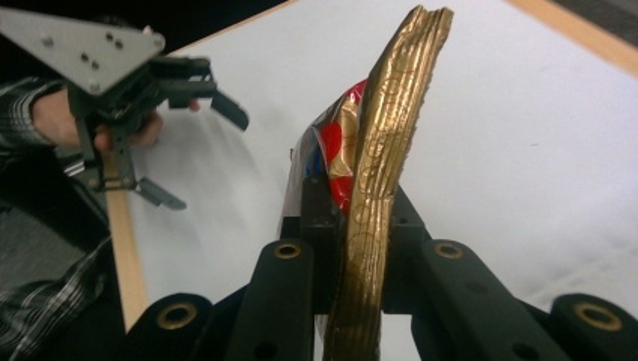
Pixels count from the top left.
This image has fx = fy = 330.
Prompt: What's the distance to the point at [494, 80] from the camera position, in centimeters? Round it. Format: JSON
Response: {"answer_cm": 34}

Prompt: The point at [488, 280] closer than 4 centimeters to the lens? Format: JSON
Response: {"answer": false}

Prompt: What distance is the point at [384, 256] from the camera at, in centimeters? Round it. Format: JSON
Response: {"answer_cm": 7}

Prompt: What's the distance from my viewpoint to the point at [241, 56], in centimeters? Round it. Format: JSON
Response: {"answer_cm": 42}

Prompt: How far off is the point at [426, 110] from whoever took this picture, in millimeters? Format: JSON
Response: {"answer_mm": 336}

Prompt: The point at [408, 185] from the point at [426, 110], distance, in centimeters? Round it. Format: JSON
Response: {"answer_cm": 9}

